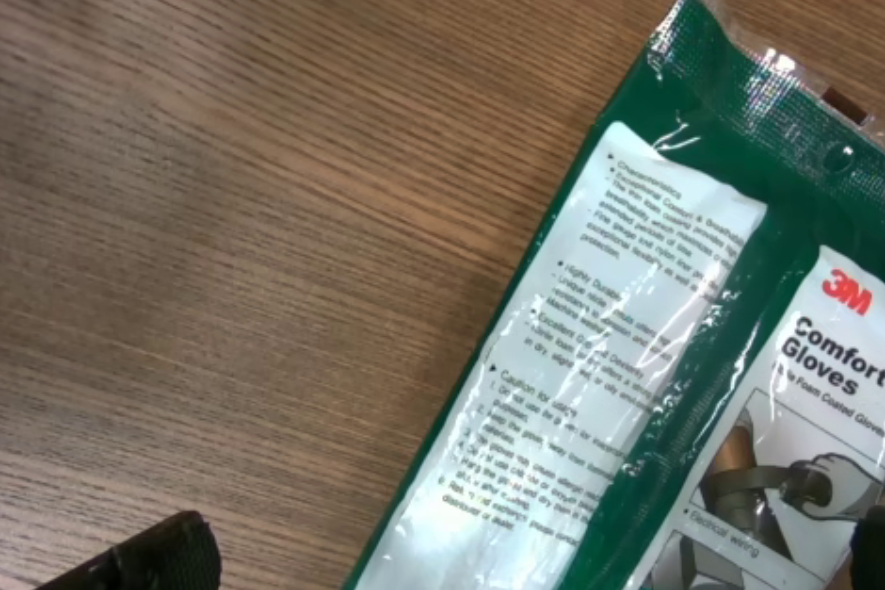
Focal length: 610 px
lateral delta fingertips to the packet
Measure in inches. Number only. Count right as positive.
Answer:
2.1
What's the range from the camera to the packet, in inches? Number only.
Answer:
6.9
